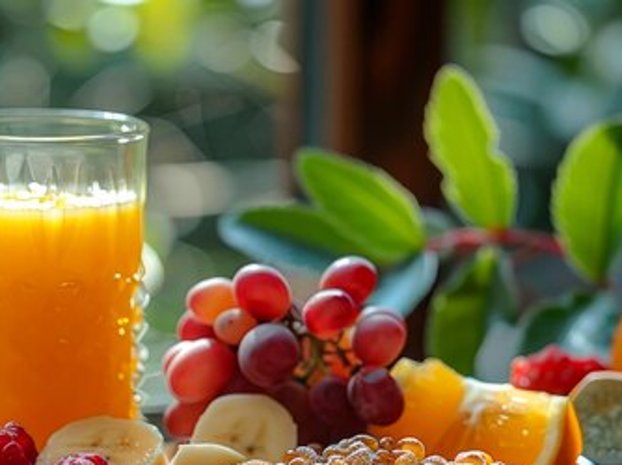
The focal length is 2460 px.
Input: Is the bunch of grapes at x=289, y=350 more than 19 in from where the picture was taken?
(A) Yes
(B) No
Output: A
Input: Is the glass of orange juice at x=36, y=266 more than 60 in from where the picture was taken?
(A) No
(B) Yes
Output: A
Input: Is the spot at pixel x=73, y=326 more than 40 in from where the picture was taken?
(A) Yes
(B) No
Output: B
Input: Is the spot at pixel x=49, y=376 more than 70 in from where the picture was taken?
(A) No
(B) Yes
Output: A
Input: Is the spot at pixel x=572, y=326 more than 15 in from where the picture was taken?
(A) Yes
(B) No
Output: A
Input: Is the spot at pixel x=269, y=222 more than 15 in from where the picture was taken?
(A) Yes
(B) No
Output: A
